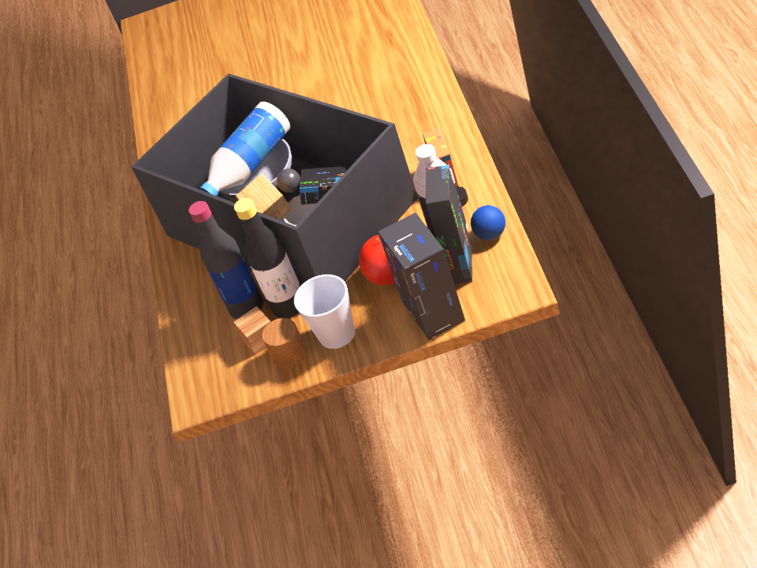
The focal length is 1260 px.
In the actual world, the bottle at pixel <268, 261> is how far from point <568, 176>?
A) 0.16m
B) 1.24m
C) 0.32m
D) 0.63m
B

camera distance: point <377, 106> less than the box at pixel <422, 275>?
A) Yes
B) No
B

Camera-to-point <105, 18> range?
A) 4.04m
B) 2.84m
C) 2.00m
A

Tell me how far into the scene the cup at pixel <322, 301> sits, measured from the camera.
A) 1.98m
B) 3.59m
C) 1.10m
A

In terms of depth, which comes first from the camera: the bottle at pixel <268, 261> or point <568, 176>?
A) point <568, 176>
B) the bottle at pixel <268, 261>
B

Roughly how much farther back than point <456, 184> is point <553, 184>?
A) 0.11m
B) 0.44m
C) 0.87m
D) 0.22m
C

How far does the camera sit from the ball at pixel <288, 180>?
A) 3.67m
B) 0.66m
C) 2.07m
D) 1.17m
C

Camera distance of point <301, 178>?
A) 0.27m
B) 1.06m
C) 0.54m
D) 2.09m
D

